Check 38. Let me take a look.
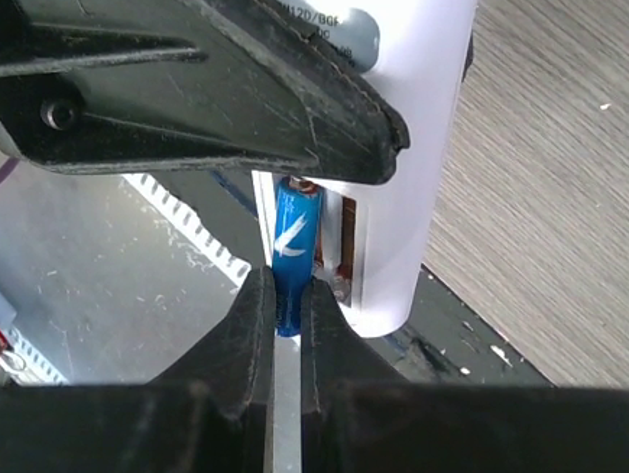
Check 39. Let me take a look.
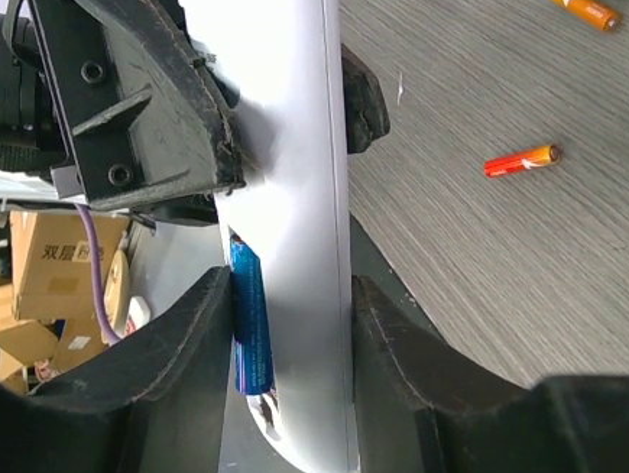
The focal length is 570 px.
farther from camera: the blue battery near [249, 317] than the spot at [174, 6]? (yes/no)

No.

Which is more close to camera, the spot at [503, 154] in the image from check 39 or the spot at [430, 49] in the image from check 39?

The spot at [503, 154] in the image from check 39.

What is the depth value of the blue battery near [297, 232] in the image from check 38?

Around 12.8 cm.

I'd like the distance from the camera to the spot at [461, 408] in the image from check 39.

Around 6.6 cm.

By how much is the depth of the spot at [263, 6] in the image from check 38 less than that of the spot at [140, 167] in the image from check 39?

7.6 cm.

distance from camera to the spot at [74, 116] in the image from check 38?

Around 11.8 cm.

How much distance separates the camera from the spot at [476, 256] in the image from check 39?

Around 34.2 cm.

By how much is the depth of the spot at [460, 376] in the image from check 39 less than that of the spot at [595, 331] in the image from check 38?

21.3 cm.

